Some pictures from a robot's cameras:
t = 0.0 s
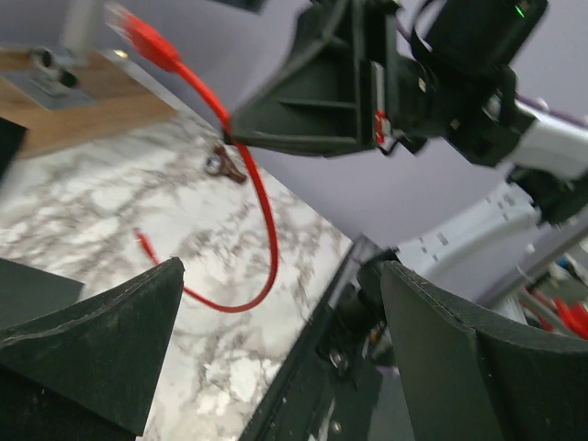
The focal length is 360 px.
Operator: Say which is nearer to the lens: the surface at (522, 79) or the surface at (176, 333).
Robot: surface at (176, 333)
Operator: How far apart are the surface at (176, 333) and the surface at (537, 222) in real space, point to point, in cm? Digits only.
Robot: 48.6
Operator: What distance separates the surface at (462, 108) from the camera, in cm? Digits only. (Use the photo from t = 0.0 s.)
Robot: 28.9
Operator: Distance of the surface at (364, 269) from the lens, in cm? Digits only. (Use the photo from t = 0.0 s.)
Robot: 53.7
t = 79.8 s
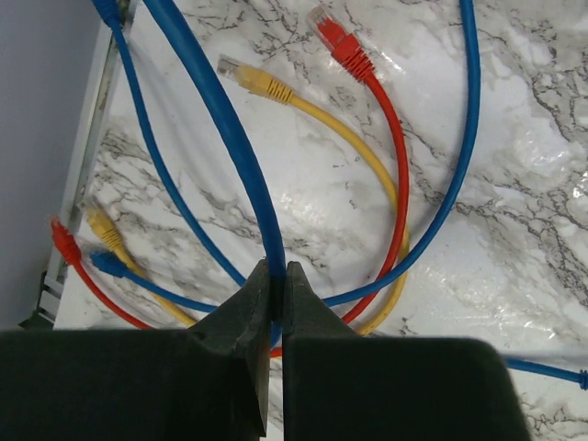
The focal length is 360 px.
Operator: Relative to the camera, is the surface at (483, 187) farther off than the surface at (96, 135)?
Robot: No.
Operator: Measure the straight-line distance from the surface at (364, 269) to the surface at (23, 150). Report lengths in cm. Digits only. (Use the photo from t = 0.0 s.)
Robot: 49.0
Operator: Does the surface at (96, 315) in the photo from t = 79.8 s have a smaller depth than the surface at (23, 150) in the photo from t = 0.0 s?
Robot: Yes.
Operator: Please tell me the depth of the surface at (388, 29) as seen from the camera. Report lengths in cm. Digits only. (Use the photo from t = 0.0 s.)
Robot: 21.6
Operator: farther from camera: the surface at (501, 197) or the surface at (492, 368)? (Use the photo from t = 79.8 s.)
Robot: surface at (501, 197)
